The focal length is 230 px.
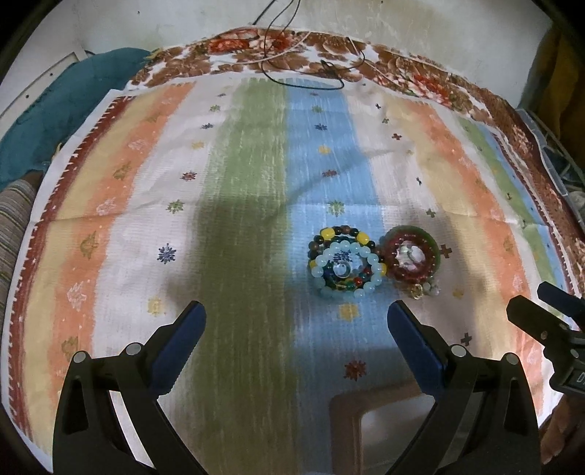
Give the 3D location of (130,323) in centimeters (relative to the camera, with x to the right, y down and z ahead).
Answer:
(-16.6, 8.2, 16.8)

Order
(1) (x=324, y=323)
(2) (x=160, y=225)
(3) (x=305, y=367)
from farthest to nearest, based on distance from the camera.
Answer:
(2) (x=160, y=225) → (1) (x=324, y=323) → (3) (x=305, y=367)

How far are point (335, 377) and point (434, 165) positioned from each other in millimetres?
368

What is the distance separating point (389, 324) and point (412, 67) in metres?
0.86

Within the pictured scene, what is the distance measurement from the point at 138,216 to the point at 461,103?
3.136 ft

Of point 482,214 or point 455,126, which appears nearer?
point 482,214

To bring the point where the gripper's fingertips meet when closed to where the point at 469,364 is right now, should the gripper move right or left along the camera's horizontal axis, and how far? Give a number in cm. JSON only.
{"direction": "right", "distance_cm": 6.2}

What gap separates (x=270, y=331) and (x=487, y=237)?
0.35 metres

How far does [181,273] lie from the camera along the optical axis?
0.20 metres

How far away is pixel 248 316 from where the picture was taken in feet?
0.63

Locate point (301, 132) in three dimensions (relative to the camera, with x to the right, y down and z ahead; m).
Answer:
(0.009, -0.172, 0.328)

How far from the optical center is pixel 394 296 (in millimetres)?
215

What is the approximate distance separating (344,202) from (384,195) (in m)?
0.06

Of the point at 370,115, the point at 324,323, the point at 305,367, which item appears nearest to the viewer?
the point at 305,367

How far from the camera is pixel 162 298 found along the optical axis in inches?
7.38

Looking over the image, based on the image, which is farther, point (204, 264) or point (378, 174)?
point (378, 174)

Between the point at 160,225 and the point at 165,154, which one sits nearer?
the point at 160,225

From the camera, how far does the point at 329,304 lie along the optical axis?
0.21 meters

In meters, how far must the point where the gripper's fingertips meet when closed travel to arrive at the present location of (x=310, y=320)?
0.08

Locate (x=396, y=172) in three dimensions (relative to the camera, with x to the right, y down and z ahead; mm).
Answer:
(146, -101, 296)

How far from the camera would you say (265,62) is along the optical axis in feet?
1.55

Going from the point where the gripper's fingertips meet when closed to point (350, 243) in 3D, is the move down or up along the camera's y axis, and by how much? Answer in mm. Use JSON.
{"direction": "up", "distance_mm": 32}

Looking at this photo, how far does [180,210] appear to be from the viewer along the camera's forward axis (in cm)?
23.7

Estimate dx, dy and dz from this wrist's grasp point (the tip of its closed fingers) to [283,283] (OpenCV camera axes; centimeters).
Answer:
(-1.2, 0.6, 8.3)

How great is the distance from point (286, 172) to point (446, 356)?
10.52 inches

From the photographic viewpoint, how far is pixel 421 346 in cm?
7.3

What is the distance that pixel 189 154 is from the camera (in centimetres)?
28.6
